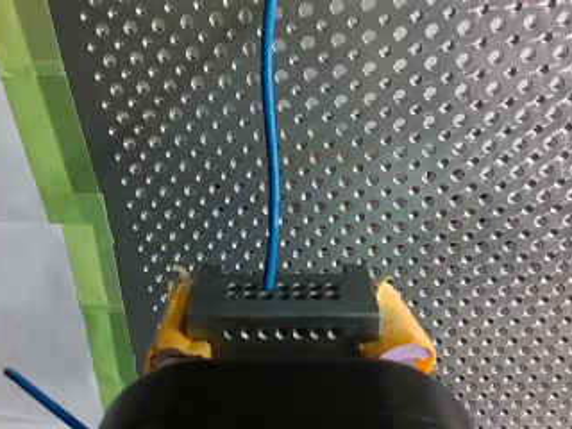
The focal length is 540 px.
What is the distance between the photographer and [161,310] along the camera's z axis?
47.0cm

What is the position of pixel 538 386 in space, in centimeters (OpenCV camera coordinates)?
(21.9, 15.0, 46.9)

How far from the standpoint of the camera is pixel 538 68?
1.183 feet

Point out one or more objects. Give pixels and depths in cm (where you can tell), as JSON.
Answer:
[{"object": "blue cable", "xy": [270, 134]}, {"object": "black connector", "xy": [286, 299]}, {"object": "perforated table", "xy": [474, 179], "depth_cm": 39.3}]

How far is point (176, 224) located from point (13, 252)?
15.3 cm

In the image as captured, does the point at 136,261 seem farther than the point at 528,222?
Yes

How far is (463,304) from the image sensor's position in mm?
441

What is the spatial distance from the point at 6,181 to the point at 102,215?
0.263ft

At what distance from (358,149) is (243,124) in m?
0.085

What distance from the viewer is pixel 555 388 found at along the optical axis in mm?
468

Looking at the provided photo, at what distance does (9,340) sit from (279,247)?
29.1 centimetres

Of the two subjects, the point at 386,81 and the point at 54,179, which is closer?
the point at 386,81

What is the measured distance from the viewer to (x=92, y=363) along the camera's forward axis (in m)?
0.506

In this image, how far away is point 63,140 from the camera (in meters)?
0.408

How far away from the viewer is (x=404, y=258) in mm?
426

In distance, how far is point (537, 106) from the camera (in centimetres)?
36.8

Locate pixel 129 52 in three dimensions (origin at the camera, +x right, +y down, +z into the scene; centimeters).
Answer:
(-10.9, -11.2, 37.6)

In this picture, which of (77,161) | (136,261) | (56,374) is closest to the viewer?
(77,161)
